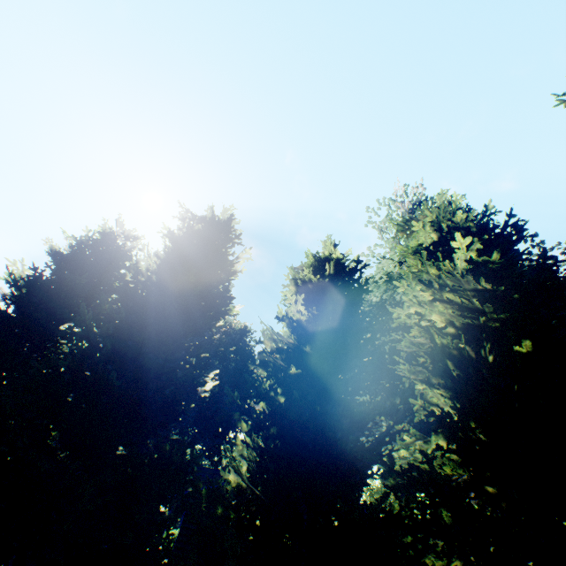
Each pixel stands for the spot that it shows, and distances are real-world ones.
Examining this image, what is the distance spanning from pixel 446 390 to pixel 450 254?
210 inches

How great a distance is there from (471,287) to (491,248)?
8.59 feet

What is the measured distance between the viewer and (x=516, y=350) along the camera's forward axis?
6328 millimetres

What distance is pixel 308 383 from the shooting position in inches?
287

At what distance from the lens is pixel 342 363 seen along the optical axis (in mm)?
7910

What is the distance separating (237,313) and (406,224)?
8781 millimetres

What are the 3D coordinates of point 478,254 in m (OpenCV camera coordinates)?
(6.29, -0.92, 9.09)

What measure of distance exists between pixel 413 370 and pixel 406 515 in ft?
14.5

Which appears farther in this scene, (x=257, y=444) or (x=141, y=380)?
(x=141, y=380)

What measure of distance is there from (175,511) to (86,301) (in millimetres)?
57656

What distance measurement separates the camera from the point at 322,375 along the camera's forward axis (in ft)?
23.2

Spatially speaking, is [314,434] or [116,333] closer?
[314,434]

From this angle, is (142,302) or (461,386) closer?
(461,386)

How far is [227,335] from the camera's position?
29.5m

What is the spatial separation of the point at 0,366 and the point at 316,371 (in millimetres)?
9430

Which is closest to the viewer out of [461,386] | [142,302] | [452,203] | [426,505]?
[426,505]

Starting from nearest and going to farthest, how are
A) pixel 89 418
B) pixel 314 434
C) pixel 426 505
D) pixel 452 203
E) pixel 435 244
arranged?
pixel 314 434 < pixel 426 505 < pixel 89 418 < pixel 435 244 < pixel 452 203

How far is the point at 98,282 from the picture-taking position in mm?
10281

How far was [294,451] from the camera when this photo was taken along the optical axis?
573cm

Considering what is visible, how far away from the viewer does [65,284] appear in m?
9.52

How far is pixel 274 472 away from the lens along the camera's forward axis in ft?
21.4

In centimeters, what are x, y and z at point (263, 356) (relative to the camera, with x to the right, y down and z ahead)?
(-57, 210, 804)

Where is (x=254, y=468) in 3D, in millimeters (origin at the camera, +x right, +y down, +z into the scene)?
(-612, 3943, 6023)
